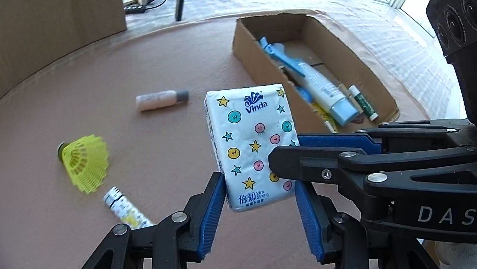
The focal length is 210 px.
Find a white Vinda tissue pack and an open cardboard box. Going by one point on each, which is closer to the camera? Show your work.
White Vinda tissue pack: at (249, 139), depth ≈ 11.1 cm
Open cardboard box: at (255, 55), depth ≈ 27.8 cm
Compare the depths: 11.1 < 27.8
Answer: white Vinda tissue pack
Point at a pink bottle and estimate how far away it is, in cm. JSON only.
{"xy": [158, 100], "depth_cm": 23.9}
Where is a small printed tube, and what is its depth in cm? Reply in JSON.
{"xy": [125, 208], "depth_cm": 16.5}
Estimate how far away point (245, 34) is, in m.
0.281
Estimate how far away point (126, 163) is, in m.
0.199
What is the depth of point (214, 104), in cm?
10.9
